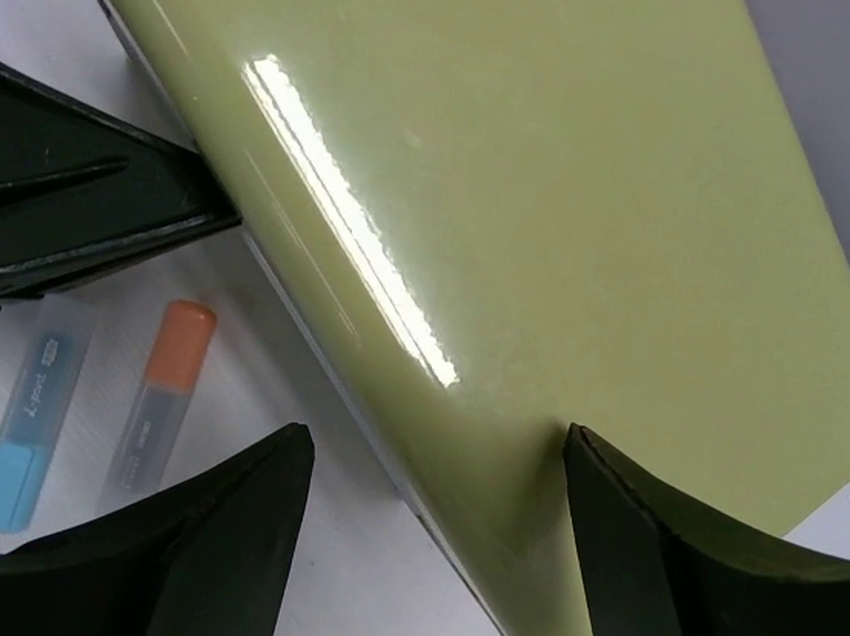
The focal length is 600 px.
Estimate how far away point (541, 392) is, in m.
0.150
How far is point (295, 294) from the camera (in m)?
0.140
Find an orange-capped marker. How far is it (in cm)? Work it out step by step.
Location: (174, 366)
Opposite edges: (135, 402), (183, 418)
Size in the image = sqrt((183 - 135)^2 + (418 - 402)^2) = 51 px
Physical size: about 2.4 cm
Distance = focal length * physical size / size in the image = 600 * 2.4 / 51 = 28.2 cm
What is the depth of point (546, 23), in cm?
14.3
